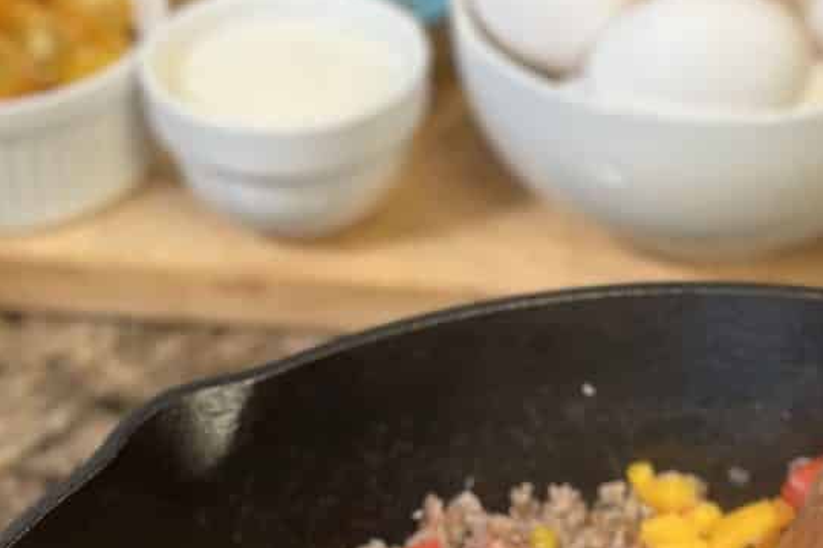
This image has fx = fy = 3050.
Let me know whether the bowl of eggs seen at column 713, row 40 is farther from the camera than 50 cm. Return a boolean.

true

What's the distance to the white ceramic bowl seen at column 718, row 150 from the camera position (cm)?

Depth: 79.1 cm.

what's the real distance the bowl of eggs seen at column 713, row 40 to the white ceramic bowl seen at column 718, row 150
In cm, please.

About 2.8 cm, straight-line.

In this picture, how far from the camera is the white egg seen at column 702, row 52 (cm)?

Roughly 78.5 cm from the viewpoint.

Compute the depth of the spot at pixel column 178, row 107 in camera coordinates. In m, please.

Depth: 0.807 m.

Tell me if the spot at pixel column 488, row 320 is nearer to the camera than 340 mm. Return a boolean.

false

